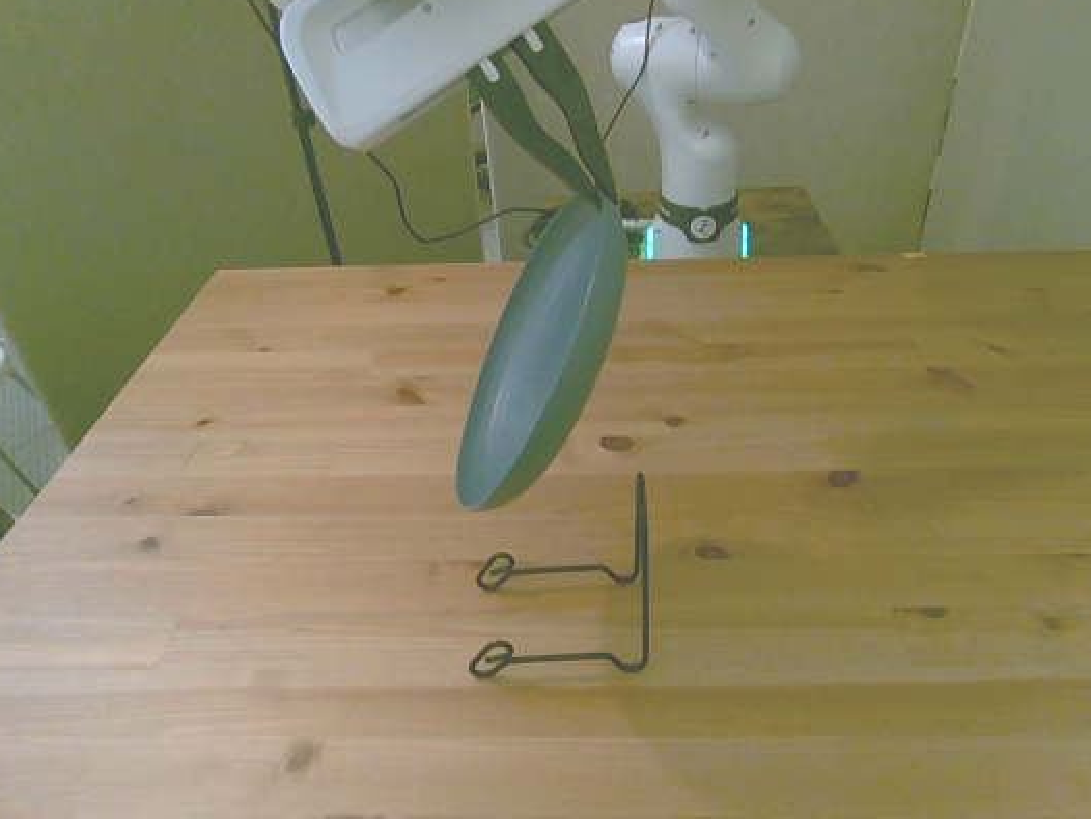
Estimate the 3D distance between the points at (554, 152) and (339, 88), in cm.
11.4
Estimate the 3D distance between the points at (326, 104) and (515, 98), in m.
0.095
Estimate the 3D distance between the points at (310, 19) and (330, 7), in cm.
1.2
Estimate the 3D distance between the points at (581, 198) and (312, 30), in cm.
15.9
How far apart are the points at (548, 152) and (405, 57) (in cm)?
8.6
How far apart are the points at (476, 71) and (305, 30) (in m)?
0.085
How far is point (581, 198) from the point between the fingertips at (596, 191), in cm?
1.5
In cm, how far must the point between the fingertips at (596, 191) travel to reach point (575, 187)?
1.6
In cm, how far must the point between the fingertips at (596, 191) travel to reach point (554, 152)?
3.3
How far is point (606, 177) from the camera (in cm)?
43.1
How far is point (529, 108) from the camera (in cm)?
42.3
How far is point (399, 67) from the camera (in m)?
0.408
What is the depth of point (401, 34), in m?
0.407
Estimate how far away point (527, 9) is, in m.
0.411
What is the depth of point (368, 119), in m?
0.413
